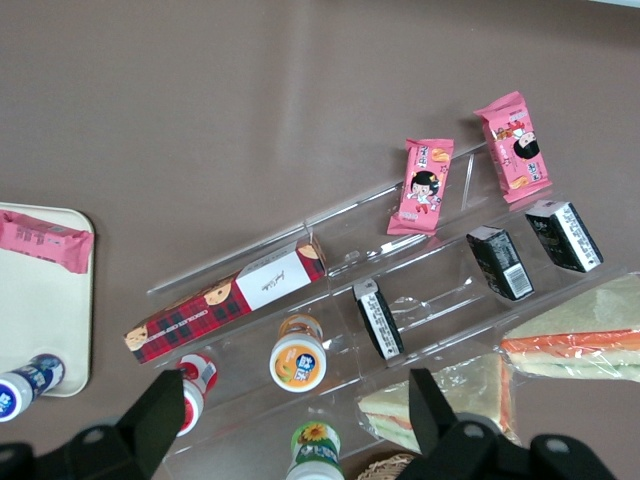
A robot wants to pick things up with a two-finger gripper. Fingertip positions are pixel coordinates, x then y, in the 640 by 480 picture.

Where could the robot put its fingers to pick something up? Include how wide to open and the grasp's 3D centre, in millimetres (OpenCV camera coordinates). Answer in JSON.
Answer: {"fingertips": [[391, 182], [444, 193]], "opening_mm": 69, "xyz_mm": [117, -66, 482]}

